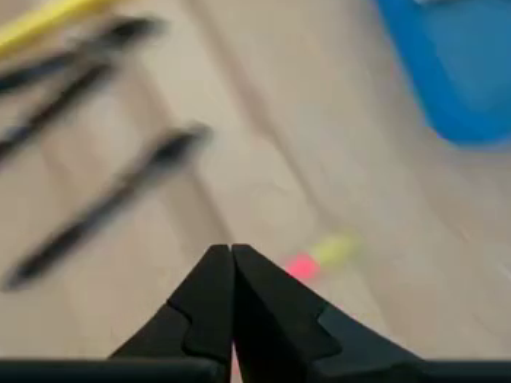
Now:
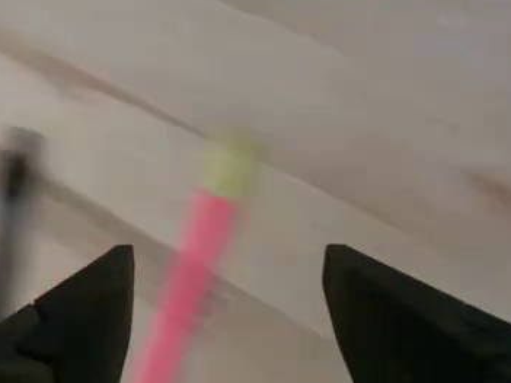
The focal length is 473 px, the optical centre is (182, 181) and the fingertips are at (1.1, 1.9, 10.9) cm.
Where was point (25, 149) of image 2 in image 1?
[192, 137]
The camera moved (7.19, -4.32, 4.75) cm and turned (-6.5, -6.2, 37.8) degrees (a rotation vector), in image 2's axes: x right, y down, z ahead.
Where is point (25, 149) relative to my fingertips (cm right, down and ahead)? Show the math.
In image 1: (192, 137)
Lens distortion: small
Without the rotation = (192, 137) rotated by (6.5, 6.2, -37.8) degrees = (193, 72)
Parallax in x = 193 − 25 = 168 px
Pixels from centre = 193 − 182 = 11 px
Depth = (focal length × move right − pixels from centre × move ahead) / parallax = (473 × 7.19 − 11 × 4.75) / 168 = (3400.87 − 52.25) / 168 = 3348.62 / 168 = 19.9 cm
Right of the camera = (x − centre x) × depth / focal length = (25 − 182) × 19.9 / 473 = -6.6 cm
Down from the camera = (y − centre y) × depth / focal length = (149 − 181) × 19.9 / 473 = -1.3 cm
Offset = (right, down, depth) − fingertips = (-6.6, -1.3, 19.9) − (1.1, 1.9, 10.9) = (-7.7, -3.2, 9.0) cm
Would closing now pinch that exact spot? no
